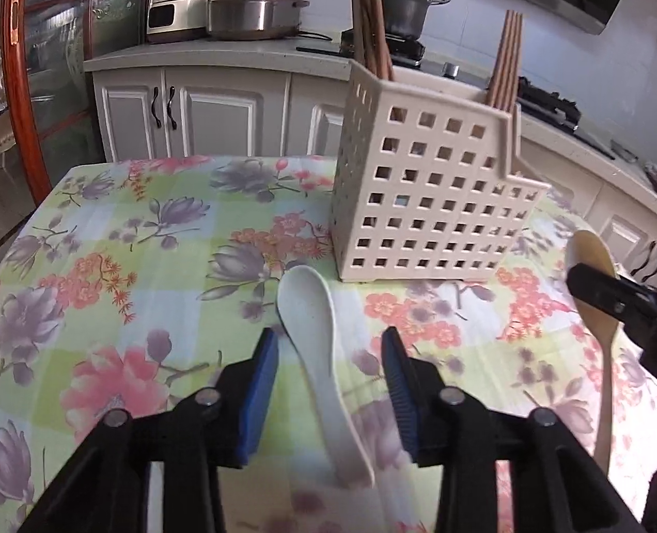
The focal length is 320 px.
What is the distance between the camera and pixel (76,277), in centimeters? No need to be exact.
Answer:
Roughly 20 cm from the viewpoint.
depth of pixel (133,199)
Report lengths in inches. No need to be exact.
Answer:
Its depth is about 11 in.
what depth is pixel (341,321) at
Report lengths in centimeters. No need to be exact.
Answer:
21 cm from the camera.
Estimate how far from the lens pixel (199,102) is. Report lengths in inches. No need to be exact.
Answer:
Pixel (199,102) sits about 27 in away.
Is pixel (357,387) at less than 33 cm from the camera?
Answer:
Yes.
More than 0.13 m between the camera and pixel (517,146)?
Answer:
Yes.
